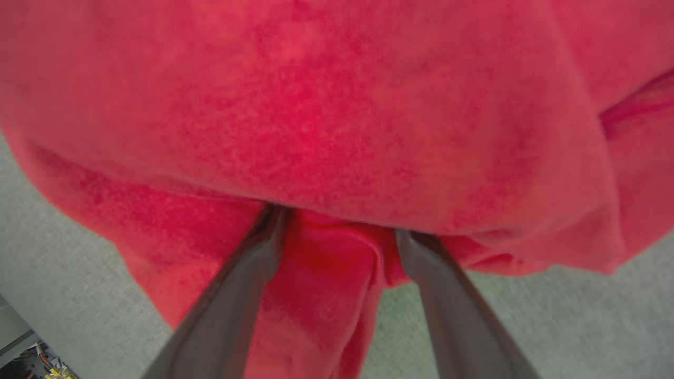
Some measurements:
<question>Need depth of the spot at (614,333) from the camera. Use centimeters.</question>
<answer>Around 9.7 cm</answer>
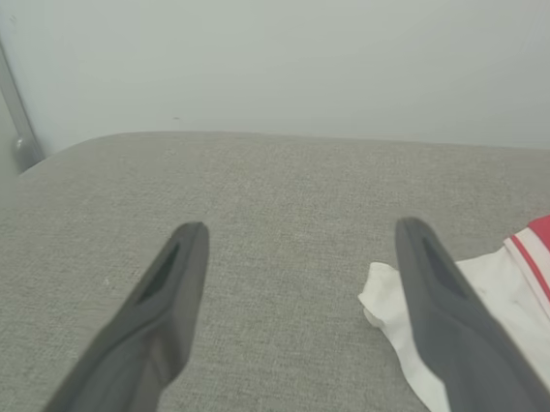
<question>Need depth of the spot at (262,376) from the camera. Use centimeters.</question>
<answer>Around 23.6 cm</answer>
